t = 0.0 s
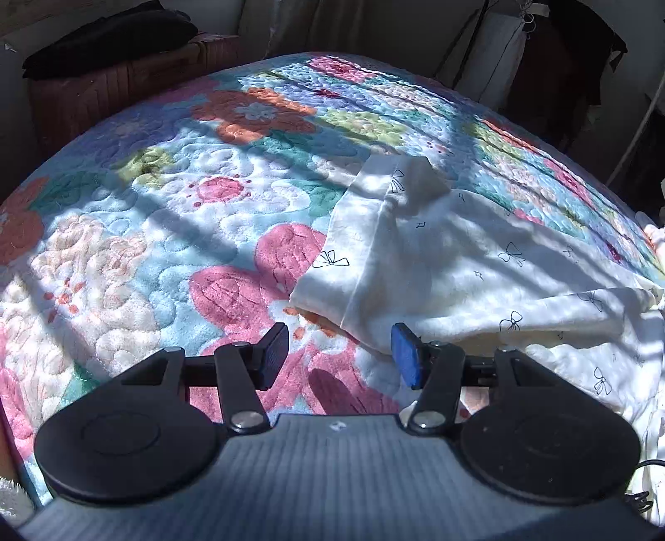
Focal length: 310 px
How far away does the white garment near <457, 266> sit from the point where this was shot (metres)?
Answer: ~0.243 m
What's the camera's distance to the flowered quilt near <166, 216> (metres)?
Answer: ~0.223 m
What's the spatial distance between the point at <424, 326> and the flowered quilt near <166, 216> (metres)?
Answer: ~0.209 m
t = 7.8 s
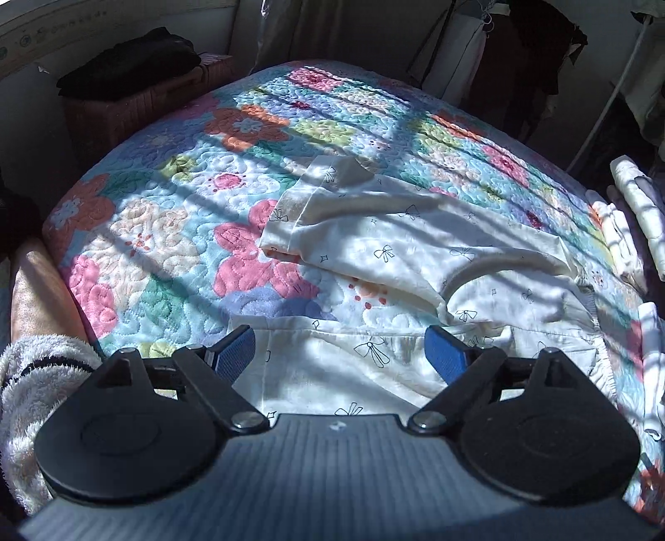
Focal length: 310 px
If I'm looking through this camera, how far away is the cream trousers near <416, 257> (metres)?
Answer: ~0.394 m
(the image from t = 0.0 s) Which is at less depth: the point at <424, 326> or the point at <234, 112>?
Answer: The point at <424, 326>
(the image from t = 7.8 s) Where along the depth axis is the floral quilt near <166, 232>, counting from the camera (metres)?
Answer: ~0.356 m
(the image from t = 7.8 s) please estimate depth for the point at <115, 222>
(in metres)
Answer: ~0.350 m
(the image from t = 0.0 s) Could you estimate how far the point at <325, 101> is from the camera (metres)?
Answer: ~0.441 m
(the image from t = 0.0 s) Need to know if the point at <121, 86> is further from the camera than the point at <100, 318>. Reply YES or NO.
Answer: YES
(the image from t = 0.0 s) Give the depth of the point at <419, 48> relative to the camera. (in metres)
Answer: ~1.016 m
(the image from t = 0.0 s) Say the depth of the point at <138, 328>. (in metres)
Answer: ~0.160 m
